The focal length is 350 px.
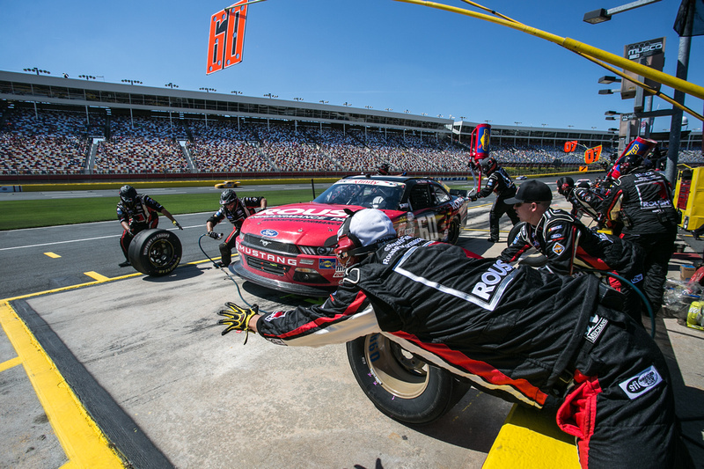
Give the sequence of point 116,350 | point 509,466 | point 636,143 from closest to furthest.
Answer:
point 509,466 < point 116,350 < point 636,143

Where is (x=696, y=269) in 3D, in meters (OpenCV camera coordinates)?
(4.04, 0.41, 4.12)

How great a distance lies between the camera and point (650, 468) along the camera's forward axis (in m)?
1.11

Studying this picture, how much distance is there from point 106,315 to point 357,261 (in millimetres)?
3376

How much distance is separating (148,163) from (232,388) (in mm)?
37674

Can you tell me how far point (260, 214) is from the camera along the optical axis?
186 inches

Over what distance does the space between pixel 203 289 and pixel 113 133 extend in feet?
137

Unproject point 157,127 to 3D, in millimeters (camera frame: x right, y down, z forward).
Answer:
(-22816, -12624, 41312)

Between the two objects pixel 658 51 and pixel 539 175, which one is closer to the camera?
pixel 658 51

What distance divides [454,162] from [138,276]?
5995 cm

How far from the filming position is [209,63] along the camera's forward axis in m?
9.48

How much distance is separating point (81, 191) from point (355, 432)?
29770 millimetres

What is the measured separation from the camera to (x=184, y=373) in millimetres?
2742

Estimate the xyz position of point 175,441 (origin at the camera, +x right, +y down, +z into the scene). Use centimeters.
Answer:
(-104, 122, 207)

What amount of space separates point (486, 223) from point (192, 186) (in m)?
25.7

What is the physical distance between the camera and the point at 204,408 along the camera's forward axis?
2.35m

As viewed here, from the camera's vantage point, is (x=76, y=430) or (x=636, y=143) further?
(x=636, y=143)

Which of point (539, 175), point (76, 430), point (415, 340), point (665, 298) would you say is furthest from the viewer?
point (539, 175)

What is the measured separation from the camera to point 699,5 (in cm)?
236

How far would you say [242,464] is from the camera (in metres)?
1.90

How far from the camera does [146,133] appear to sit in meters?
39.1

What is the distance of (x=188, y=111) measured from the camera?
148 feet

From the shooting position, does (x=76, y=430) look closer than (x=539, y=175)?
Yes
